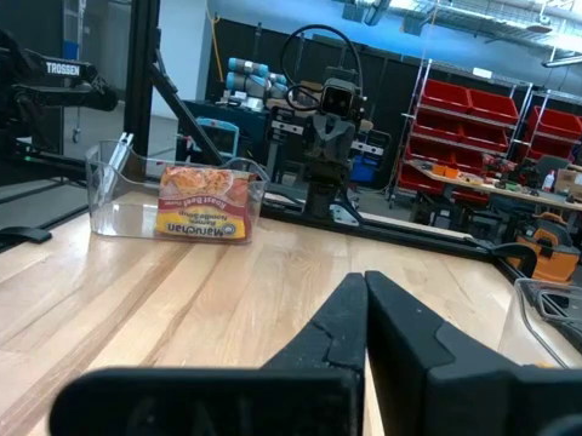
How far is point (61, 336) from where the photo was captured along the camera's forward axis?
354mm

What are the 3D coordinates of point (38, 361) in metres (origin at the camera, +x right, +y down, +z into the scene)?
(-0.198, 0.113, 0.323)

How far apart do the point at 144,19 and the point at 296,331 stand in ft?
1.92

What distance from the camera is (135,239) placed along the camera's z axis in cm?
56.5

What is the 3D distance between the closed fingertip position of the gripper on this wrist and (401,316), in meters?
0.03

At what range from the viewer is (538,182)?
314.9 cm

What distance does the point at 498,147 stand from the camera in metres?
3.75

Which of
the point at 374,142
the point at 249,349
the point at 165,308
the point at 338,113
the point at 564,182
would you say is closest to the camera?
the point at 249,349

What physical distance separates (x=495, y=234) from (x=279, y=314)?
2.87 meters

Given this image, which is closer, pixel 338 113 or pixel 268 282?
pixel 268 282

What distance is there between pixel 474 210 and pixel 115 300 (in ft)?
9.38

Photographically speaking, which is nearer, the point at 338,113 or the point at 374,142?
the point at 338,113

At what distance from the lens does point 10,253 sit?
0.47m

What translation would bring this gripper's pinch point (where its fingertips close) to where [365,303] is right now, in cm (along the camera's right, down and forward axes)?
(-0.4, -0.1, -2.5)

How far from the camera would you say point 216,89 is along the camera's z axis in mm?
3701

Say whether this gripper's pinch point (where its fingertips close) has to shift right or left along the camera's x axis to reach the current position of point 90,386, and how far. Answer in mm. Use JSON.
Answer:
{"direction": "left", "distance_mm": 38}

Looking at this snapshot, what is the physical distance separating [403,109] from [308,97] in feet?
12.73

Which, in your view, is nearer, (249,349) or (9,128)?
(249,349)

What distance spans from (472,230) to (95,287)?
2849 millimetres

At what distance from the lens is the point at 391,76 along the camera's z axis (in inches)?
164.80

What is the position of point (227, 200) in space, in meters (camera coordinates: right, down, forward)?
(-0.089, -0.025, 0.571)

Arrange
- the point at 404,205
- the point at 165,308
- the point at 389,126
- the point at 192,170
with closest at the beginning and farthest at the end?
the point at 165,308
the point at 192,170
the point at 404,205
the point at 389,126

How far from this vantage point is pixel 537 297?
390mm

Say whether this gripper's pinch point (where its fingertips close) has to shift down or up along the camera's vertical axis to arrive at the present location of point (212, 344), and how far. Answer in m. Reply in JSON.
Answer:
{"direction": "down", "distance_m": 0.100}

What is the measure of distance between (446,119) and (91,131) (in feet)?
12.33

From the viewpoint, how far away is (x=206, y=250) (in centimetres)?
57.3

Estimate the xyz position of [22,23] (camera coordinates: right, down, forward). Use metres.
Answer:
(-1.889, -1.377, 2.923)
